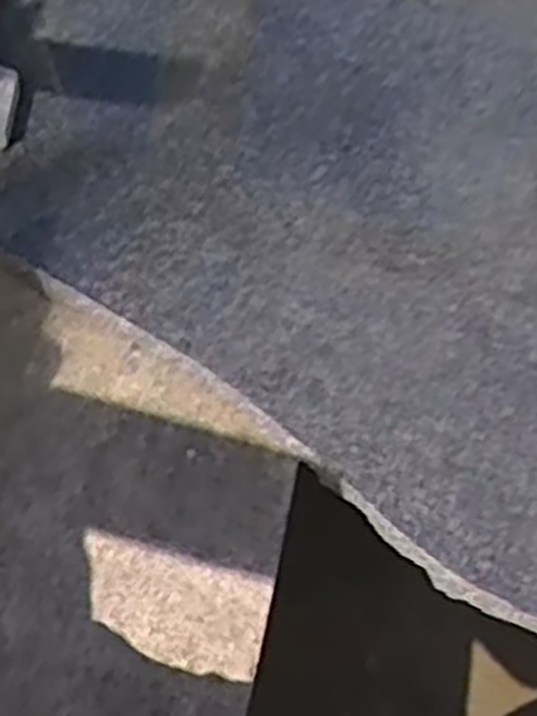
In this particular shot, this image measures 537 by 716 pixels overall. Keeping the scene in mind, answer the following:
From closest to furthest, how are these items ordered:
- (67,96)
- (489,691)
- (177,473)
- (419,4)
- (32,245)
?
(177,473) < (32,245) < (67,96) < (419,4) < (489,691)

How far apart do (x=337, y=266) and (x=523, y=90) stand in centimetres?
27.8

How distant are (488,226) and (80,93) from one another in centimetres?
31.9

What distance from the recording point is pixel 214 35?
0.816 metres

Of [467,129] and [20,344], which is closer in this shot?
[20,344]

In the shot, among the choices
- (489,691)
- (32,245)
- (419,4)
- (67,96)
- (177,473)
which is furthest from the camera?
(489,691)

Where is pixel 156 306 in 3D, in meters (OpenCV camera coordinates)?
(-0.073, -0.032, 0.647)

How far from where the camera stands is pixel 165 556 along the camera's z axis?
22.25 inches

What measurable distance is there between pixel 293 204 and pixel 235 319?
0.382 feet

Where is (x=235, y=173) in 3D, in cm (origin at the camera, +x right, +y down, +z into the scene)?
(-2.5, -13.1, 73.0)

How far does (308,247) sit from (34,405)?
0.222 meters

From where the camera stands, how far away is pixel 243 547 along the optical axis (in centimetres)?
57.7

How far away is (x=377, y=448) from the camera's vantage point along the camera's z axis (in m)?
0.610

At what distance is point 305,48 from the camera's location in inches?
32.99

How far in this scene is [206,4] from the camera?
842mm

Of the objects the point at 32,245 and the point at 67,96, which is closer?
the point at 32,245

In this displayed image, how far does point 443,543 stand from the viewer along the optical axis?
580 millimetres

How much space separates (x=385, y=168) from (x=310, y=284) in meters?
0.131

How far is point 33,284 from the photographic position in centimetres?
66.0

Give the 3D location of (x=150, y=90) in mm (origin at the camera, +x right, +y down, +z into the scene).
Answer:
(-91, -202, 773)

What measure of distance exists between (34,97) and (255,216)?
0.188 m

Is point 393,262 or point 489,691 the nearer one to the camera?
point 393,262

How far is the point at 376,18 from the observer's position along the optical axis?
34.62 inches
